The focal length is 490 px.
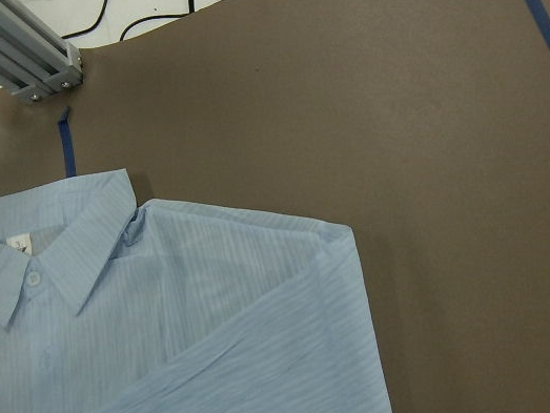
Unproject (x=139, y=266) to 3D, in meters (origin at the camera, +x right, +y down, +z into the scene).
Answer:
(-0.109, 0.048, 0.388)

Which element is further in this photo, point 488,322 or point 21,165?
point 21,165

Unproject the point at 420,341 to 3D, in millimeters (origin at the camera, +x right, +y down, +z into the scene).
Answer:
(97, 91, 329)

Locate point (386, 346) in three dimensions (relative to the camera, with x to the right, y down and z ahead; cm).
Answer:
(7.6, 9.5, 33.3)

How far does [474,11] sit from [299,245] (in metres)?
0.227

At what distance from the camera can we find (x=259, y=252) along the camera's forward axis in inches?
14.54

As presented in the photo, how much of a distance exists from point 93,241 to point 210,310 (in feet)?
0.386

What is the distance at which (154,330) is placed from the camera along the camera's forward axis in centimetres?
37.4

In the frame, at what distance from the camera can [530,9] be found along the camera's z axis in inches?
14.54

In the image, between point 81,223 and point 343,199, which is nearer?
point 343,199

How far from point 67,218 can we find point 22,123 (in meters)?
0.113

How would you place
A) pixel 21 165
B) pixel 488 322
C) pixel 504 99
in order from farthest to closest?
1. pixel 21 165
2. pixel 504 99
3. pixel 488 322

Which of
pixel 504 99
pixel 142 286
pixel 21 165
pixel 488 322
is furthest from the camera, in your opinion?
pixel 21 165

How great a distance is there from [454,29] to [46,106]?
14.29 inches

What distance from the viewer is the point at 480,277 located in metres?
0.331

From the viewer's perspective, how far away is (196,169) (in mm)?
402

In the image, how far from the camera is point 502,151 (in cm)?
34.8

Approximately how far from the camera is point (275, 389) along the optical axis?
340 millimetres

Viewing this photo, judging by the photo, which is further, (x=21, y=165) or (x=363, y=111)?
(x=21, y=165)

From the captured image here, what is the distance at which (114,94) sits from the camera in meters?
0.438

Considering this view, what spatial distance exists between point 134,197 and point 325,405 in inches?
8.58

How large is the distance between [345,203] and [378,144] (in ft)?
0.170

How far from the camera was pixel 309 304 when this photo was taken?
0.349 metres
